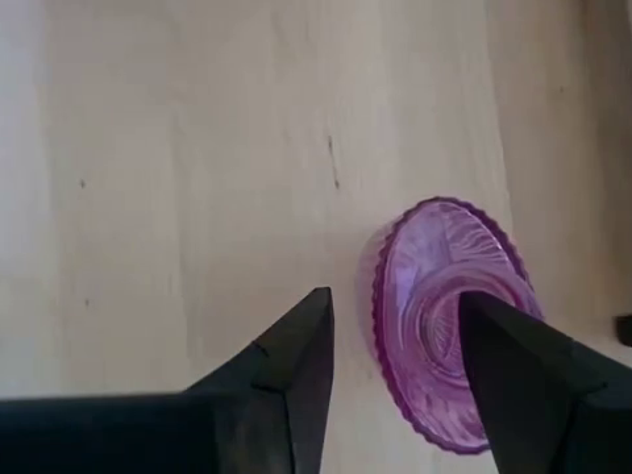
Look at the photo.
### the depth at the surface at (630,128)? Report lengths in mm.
From the viewpoint of this photo, the surface at (630,128) is 174 millimeters away.

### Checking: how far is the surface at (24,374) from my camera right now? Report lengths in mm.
The camera is separated from the surface at (24,374) by 175 millimeters.

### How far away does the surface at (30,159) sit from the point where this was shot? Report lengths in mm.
The surface at (30,159) sits 181 millimeters from the camera.

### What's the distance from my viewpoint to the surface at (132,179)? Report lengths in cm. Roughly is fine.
The distance between the lens and the surface at (132,179) is 18 centimeters.

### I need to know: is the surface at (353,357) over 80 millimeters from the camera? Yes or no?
Yes

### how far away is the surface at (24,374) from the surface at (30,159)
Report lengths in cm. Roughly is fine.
A string stretched from the surface at (30,159) to the surface at (24,374) would measure 8 centimeters.

